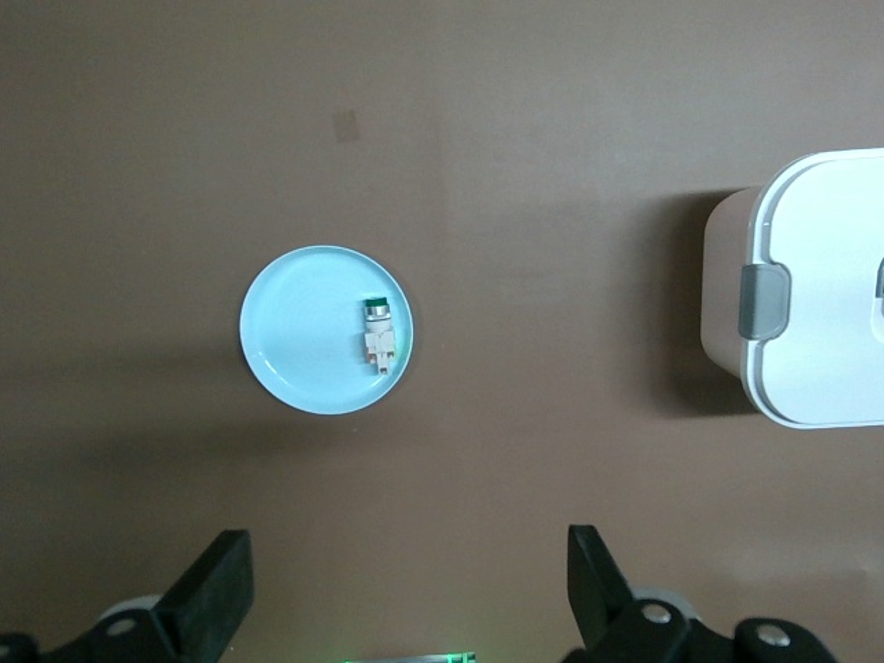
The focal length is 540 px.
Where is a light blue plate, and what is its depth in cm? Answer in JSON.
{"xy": [297, 332], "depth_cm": 58.7}
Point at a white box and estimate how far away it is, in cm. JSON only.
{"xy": [829, 290], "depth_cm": 44.8}
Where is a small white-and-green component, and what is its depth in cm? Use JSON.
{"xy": [377, 336], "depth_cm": 56.0}
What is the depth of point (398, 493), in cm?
63.2
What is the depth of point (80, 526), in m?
0.623
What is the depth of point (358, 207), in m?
0.568
